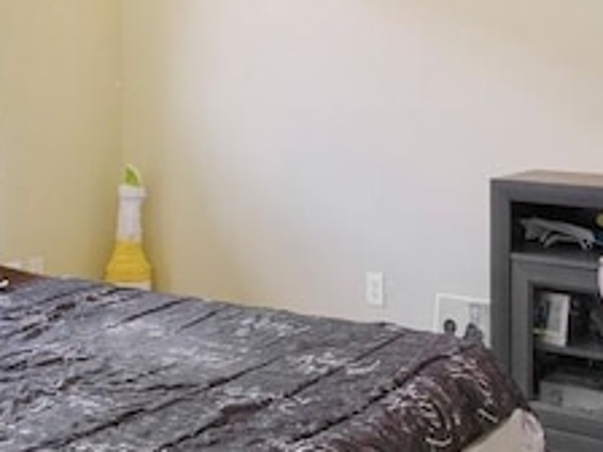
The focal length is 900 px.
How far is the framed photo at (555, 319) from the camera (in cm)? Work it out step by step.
Edge pixels: (555, 291), (550, 346)
Real size ≈ 18.0 cm
Apparent size = √((555 − 550)² + (346 − 291)²) = 55 px
Depth = focal length × real size / apparent size = 900 × 18.0 / 55 = 294.5 cm
